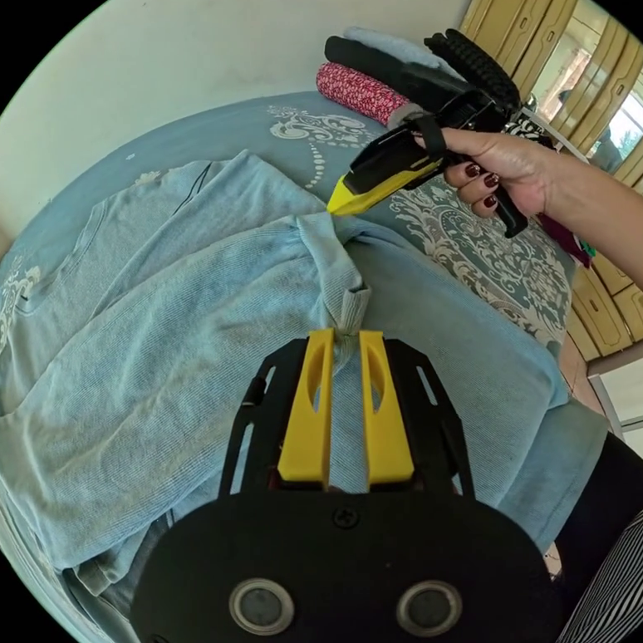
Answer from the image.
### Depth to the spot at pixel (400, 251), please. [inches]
12.0

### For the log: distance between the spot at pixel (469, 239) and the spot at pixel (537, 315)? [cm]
18.9

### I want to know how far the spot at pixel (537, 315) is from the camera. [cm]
30.1

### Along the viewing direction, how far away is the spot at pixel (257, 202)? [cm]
32.6

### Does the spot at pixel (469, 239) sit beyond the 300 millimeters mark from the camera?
yes

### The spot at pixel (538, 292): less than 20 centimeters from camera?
no

